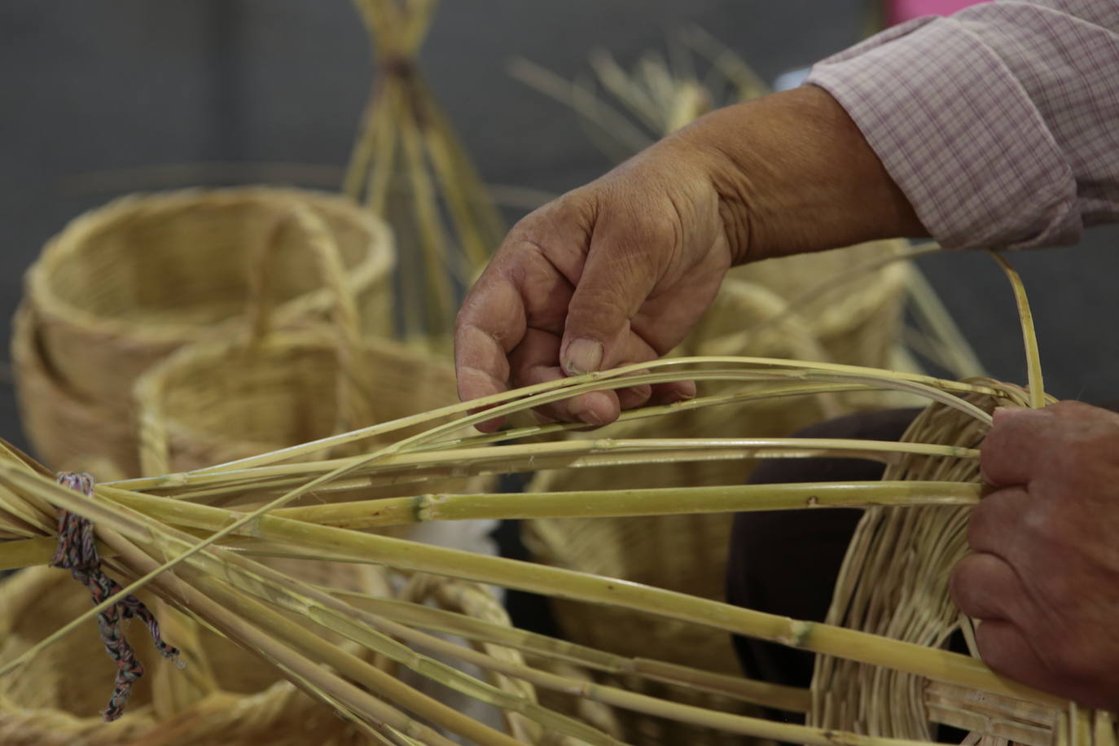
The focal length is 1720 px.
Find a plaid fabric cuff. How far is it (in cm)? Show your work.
Pixel: (958, 134)
Edge pixels: (864, 42), (1065, 242)
Size in pixels = sqrt((1065 - 864)^2 + (242 - 42)^2) = 284 px
True size: about 12.9 cm
Depth = focal length * true size / size in pixels = 1720 * 12.9 / 284 = 78.1 cm
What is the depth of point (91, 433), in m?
1.12
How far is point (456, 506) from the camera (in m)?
0.62
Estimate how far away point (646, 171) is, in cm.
74.7
